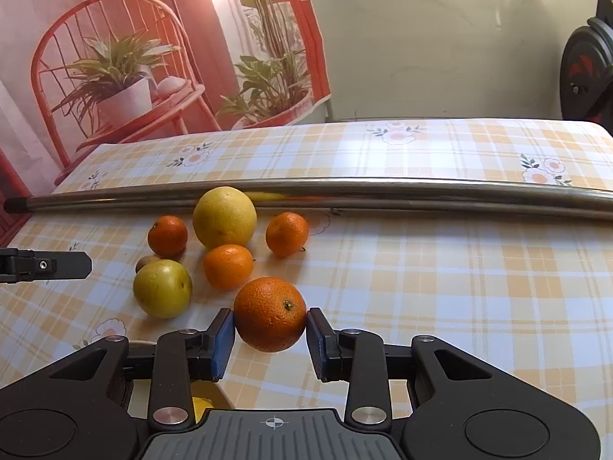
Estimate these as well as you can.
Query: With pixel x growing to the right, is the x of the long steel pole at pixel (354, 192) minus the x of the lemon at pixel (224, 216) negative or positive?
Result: Positive.
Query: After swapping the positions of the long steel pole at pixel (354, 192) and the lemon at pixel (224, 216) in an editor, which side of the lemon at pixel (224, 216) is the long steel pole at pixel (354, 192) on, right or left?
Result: Left.
